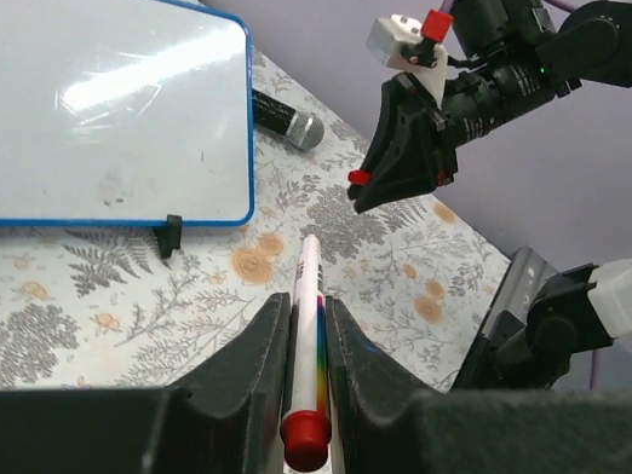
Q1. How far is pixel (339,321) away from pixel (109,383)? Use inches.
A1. 11.2in

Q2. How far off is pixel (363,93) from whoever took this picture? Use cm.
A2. 79.7cm

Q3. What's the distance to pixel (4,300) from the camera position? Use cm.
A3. 34.3cm

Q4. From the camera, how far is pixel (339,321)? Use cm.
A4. 11.6cm

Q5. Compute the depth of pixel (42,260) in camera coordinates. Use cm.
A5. 37.8cm

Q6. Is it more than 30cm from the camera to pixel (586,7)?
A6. Yes

